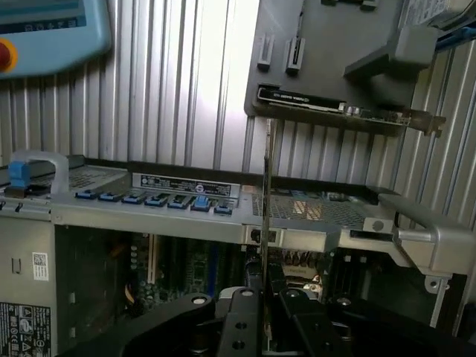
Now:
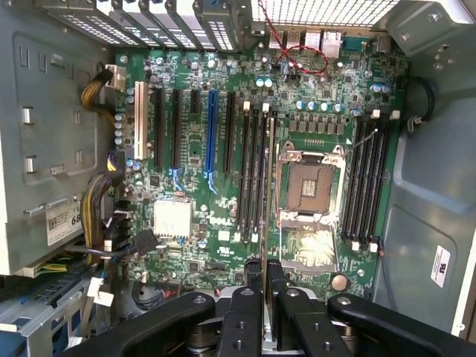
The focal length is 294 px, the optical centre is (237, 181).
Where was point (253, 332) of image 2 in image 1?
on the gripper
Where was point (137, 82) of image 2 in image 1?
hidden
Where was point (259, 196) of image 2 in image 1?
hidden
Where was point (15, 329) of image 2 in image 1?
out of view
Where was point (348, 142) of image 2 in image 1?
[325, 273]
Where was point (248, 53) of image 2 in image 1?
hidden
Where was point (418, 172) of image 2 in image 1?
hidden
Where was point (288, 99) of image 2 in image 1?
hidden
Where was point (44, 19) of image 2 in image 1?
hidden
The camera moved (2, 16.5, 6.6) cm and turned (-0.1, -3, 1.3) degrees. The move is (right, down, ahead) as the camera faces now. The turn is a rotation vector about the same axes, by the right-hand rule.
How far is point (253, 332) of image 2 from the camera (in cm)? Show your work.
Same point in image 1: it moves with the camera, so can't triangulate
Depth ≈ 8.0 cm
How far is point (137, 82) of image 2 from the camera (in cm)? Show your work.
Same point in image 1: hidden, so can't triangulate
Depth ≈ 31.8 cm
